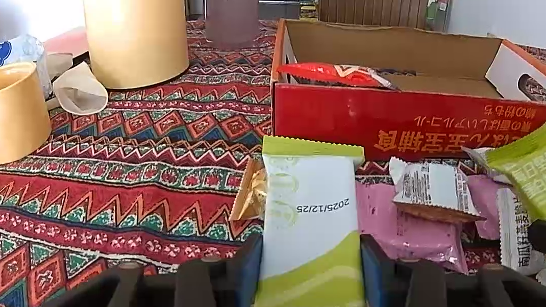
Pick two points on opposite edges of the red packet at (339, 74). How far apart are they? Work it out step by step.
Physical size ≈ 8.8 cm
Edge pixels: (279, 69), (387, 79)
Size in pixels = √((387 − 279)² + (79 − 69)²) = 108 px
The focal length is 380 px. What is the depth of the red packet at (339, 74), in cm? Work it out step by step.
Distance from the camera = focal length × physical size / size in pixels = 380 × 8.8 / 108 = 31.0 cm
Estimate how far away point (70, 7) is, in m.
2.439
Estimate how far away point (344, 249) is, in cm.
13.2
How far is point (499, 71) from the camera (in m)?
0.497
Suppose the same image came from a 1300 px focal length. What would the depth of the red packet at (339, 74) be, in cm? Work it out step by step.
Distance from the camera = focal length × physical size / size in pixels = 1300 × 8.8 / 108 = 105.9 cm
